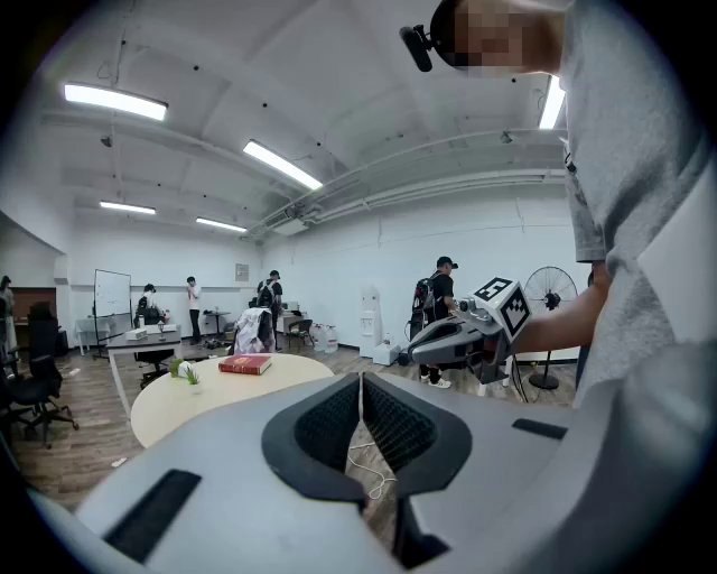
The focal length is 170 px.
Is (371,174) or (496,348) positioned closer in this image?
(496,348)

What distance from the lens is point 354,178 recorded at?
3.101 meters

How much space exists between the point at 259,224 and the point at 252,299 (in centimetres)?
262.8

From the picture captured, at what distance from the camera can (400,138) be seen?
2.286m

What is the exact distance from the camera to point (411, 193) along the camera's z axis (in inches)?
100.77

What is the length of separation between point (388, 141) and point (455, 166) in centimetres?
127.0

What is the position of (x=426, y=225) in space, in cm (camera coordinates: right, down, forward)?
(122.6, -110.7, 280.7)

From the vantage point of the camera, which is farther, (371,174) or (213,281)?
(213,281)

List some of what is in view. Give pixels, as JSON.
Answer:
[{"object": "pedestal fan", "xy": [551, 294]}]

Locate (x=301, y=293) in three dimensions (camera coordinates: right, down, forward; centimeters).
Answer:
(-147.2, 14.5, 433.3)

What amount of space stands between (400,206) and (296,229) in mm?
2681

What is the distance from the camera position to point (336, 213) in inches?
129.60

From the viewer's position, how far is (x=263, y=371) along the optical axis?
0.849 metres

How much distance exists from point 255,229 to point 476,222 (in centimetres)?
554.9

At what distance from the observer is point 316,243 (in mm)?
4162

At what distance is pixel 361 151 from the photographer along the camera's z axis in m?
2.573

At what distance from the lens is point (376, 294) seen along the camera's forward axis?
10.294ft

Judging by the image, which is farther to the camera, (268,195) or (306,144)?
(268,195)
